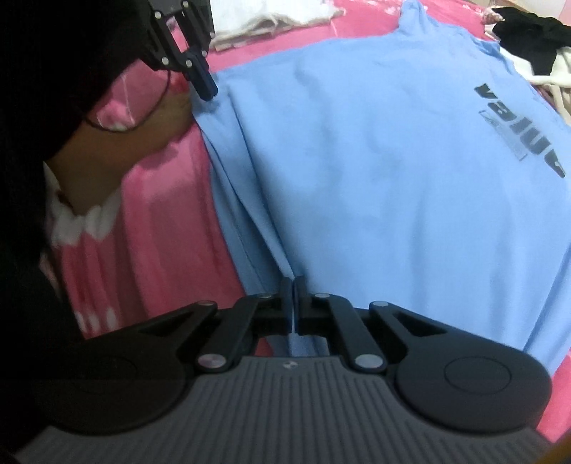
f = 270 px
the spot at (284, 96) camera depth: 11 inches.
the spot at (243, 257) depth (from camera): 8 inches.
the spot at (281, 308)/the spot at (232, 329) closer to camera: The spot at (232, 329).
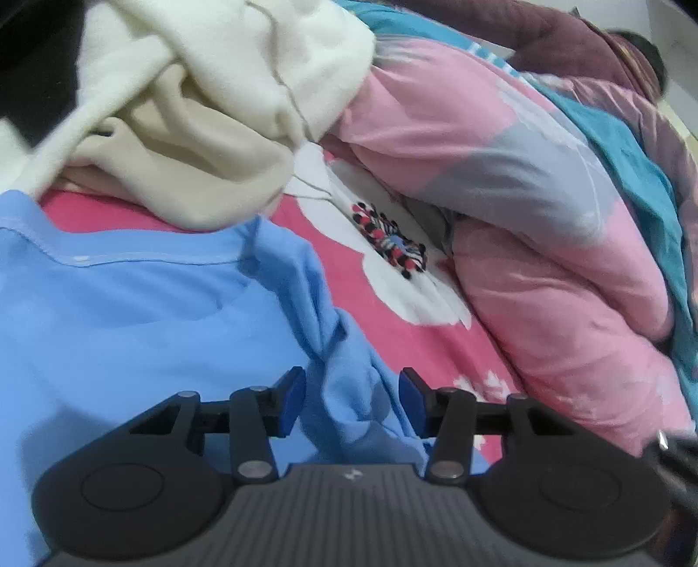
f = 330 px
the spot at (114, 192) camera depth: 5 inches.
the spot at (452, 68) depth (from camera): 11 inches.
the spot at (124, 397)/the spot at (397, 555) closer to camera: The spot at (397, 555).
